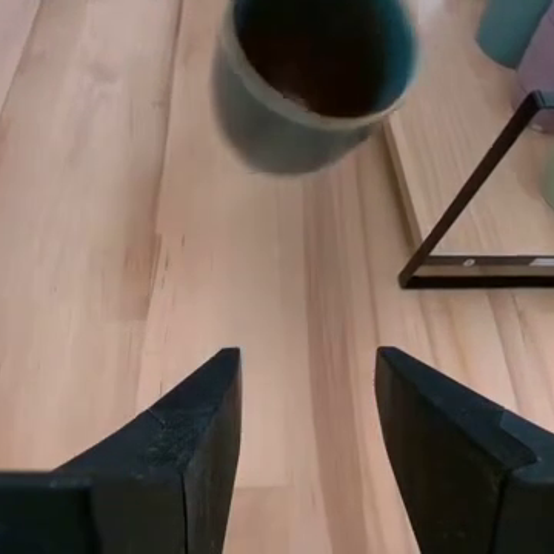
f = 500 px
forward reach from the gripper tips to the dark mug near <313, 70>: 22.7 cm
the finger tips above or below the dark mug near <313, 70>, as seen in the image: below
